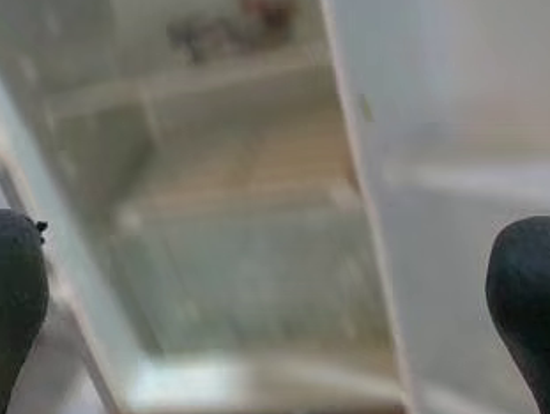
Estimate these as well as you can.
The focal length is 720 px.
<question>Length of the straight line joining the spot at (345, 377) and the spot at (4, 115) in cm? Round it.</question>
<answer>51 centimetres.</answer>
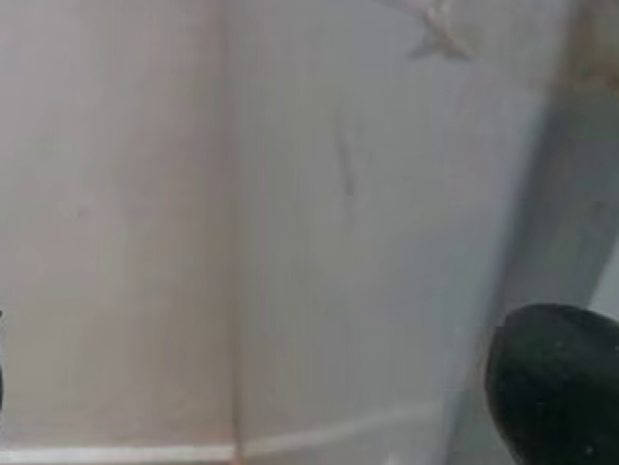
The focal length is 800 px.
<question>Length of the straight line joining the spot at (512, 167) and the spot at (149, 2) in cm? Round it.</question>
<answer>47 centimetres.</answer>
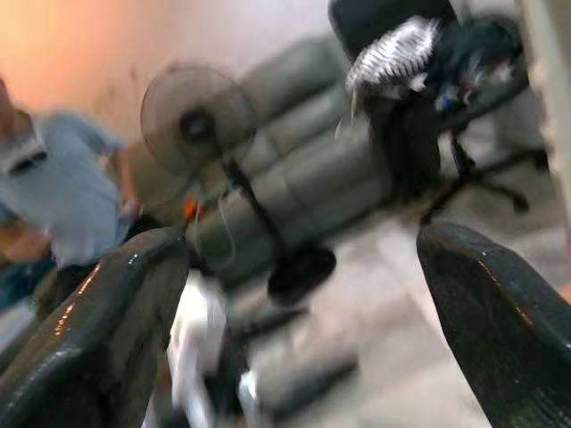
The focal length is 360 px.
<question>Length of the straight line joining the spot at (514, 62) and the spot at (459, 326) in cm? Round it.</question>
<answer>118 centimetres.</answer>
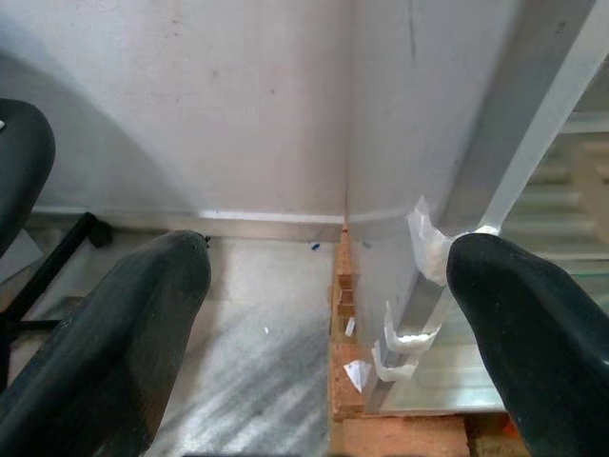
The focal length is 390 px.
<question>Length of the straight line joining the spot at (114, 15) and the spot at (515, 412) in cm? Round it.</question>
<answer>66 centimetres.</answer>
